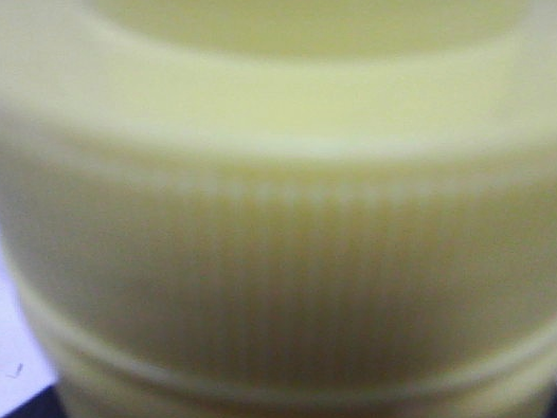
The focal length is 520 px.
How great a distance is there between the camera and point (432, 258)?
124mm

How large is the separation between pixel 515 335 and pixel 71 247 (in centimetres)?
17.8

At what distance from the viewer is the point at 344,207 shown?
11.5 centimetres

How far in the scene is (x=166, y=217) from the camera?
10.7cm

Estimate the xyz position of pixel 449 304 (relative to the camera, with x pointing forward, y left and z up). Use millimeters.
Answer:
(112, -37, -20)

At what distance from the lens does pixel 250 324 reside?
0.10 meters

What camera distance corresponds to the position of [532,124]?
25.1cm

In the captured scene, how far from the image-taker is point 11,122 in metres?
0.23

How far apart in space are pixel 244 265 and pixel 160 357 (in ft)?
0.07

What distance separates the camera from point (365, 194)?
14.2 centimetres

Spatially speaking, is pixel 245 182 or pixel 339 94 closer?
pixel 245 182

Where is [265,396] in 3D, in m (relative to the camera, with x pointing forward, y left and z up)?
(0.094, 0.002, -0.034)

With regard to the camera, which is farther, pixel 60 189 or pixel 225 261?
pixel 60 189

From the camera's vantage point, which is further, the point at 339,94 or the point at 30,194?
the point at 339,94

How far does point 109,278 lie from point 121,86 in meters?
0.17

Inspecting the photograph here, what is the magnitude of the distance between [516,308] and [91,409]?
0.647 feet

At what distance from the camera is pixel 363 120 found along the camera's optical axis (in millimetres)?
235

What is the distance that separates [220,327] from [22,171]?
15.8cm

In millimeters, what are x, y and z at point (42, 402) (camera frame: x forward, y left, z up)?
(75, 33, -27)

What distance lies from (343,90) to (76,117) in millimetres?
128

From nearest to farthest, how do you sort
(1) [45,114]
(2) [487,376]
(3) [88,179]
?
(2) [487,376] → (3) [88,179] → (1) [45,114]

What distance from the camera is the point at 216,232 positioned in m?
0.10

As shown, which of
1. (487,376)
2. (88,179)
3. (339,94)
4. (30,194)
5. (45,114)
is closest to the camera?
(487,376)
